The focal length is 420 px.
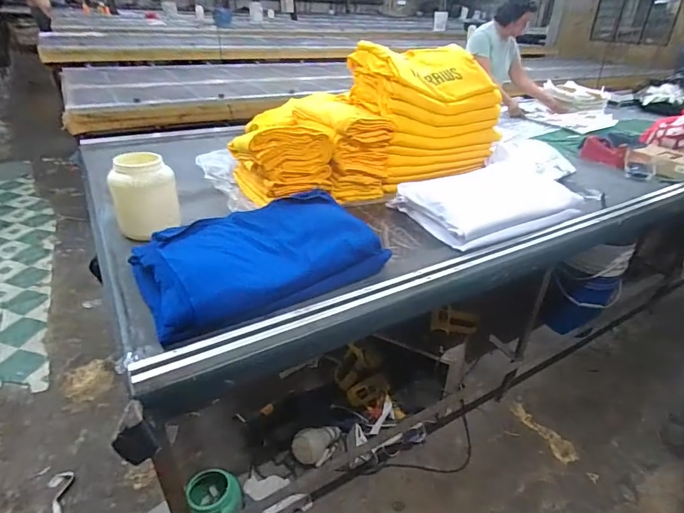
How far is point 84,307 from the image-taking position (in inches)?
84.04

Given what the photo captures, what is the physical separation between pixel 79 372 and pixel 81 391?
4.70 inches

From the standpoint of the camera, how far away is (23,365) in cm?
181.1

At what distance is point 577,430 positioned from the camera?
164.2 cm

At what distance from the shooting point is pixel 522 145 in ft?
5.92

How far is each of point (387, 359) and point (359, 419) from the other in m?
0.25

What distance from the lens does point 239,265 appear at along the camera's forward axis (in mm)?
967

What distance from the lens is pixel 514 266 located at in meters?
1.22

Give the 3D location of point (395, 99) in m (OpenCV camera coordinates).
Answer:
(0.191, -0.552, 1.456)

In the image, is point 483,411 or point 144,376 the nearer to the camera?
point 144,376

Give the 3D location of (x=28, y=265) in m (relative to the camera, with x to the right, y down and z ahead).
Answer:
(-1.712, 0.050, 2.426)

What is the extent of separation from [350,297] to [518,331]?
0.87 meters

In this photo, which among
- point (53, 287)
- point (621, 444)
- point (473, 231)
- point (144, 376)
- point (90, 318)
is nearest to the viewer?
point (144, 376)

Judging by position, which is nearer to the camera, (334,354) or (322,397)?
(322,397)

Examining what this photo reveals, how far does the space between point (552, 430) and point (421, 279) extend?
3.511ft

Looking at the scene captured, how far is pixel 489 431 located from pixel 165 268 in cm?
133.5

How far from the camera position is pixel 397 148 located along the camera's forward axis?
59.55 inches

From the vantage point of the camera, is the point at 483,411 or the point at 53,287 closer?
the point at 483,411

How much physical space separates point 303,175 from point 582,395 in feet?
5.26

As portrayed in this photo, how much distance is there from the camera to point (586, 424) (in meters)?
1.67

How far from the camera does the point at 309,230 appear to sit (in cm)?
107.1

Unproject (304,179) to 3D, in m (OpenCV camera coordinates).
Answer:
(-0.120, -0.256, 1.395)

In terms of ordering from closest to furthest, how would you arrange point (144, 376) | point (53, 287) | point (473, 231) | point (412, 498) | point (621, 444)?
1. point (144, 376)
2. point (473, 231)
3. point (412, 498)
4. point (621, 444)
5. point (53, 287)
